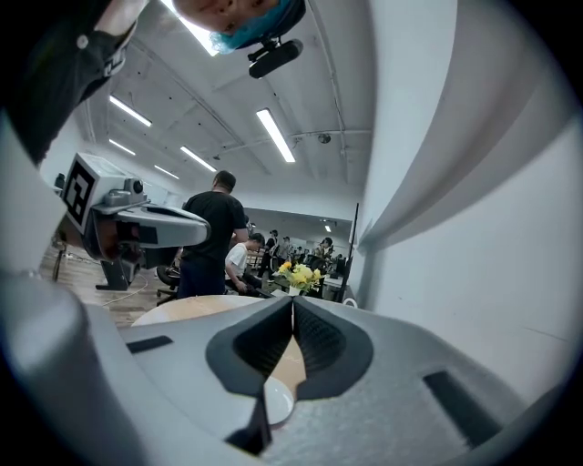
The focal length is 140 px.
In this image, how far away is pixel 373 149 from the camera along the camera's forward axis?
1.541 meters

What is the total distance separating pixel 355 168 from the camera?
2628 millimetres

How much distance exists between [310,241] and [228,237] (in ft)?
13.762

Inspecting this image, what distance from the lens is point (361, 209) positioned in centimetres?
302.3

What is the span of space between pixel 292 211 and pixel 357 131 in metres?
2.454

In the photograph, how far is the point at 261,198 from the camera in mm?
4207

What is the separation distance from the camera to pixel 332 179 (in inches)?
136.68

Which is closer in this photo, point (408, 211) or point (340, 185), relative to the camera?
point (408, 211)

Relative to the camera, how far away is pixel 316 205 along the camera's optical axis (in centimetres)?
350.6

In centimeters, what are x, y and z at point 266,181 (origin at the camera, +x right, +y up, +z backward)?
(-86.5, 159.1, -428.1)

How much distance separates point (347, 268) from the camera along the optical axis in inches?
45.85

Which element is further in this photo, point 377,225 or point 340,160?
point 340,160

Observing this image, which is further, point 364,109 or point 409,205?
point 364,109

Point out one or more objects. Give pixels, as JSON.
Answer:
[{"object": "plate", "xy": [274, 400]}]

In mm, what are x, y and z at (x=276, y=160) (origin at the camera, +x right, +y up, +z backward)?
(-463, 1948, -3574)

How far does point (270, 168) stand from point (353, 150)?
2723 mm

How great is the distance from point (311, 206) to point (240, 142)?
8.076 ft

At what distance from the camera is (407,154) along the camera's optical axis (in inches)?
15.16
